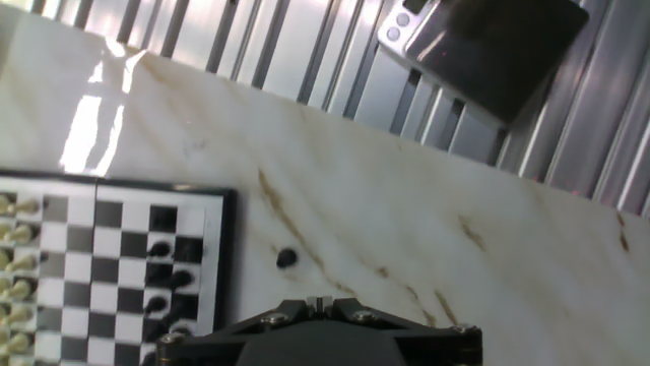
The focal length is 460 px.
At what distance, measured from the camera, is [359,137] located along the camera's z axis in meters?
0.37

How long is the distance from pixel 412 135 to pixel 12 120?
33.9 centimetres

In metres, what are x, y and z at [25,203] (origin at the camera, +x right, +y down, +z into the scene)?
(-0.245, 0.020, 0.373)

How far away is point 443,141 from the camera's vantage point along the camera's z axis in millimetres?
369

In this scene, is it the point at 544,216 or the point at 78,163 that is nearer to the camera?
the point at 544,216

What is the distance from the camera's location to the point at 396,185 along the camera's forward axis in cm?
36.9

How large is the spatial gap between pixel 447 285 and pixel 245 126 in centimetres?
20.8

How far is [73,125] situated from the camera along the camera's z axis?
0.39 metres

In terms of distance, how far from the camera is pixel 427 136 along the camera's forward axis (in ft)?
1.21

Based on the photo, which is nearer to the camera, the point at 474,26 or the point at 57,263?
the point at 474,26

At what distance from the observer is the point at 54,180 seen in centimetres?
37.6

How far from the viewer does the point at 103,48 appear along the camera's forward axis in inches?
15.13

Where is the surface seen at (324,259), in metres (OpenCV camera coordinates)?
(-0.003, 0.066, 0.375)

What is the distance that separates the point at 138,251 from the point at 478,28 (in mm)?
318

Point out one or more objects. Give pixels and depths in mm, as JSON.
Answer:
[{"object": "table", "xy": [416, 198], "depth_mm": 368}]

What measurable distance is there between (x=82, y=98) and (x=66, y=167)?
0.06 m

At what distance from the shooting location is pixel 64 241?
377 mm
